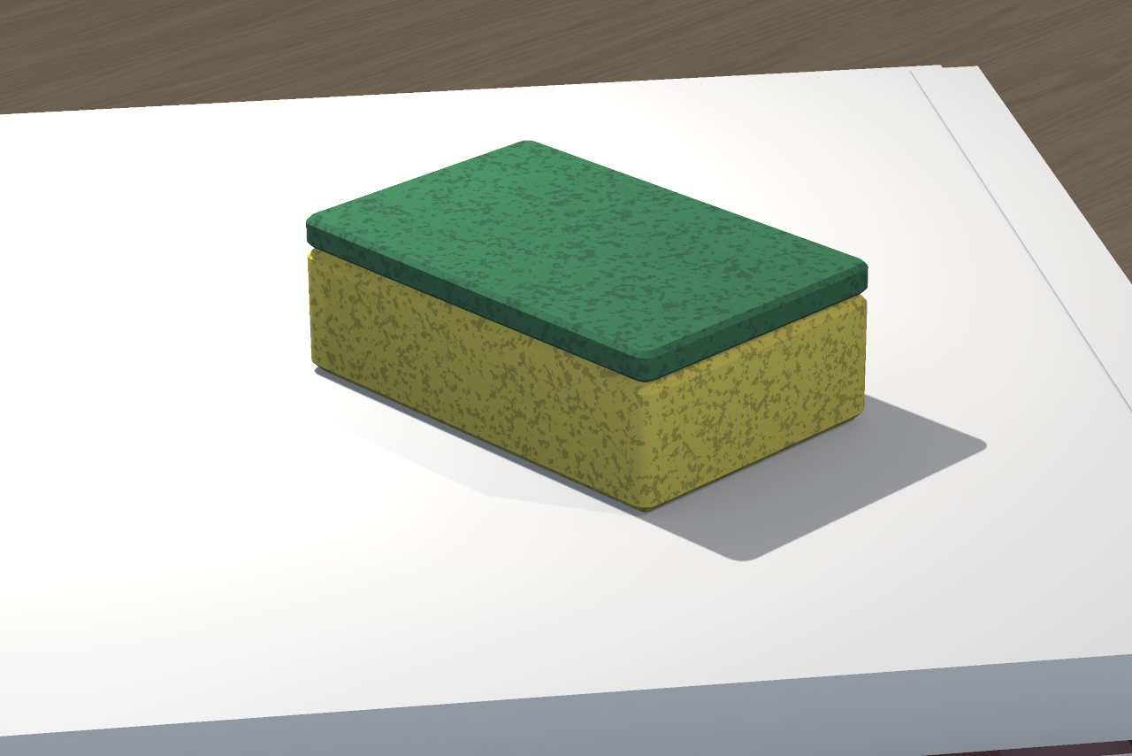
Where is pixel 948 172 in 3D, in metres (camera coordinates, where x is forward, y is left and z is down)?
(0.792, -0.084, -0.045)

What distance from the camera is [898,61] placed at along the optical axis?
215.1 centimetres

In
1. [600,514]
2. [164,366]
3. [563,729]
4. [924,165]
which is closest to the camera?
[563,729]

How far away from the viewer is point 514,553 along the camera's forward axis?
0.628 m

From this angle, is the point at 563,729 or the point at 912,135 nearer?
the point at 563,729

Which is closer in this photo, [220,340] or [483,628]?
[483,628]

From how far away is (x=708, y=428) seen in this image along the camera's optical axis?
2.113 feet

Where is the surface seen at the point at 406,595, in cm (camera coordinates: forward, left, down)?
(61.4, 2.7, 3.7)

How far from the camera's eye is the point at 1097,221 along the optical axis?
1.919 meters

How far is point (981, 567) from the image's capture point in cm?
62.2

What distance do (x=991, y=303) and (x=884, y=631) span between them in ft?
0.462

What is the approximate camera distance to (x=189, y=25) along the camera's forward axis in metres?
2.222

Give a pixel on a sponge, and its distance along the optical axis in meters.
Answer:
(589, 320), 0.640 meters

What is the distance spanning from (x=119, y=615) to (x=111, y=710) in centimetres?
3.2

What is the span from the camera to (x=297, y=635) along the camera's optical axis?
602 millimetres

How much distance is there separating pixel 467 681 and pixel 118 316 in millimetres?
166

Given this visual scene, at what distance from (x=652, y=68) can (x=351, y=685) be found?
1.577m

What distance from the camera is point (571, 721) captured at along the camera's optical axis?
1.919 ft
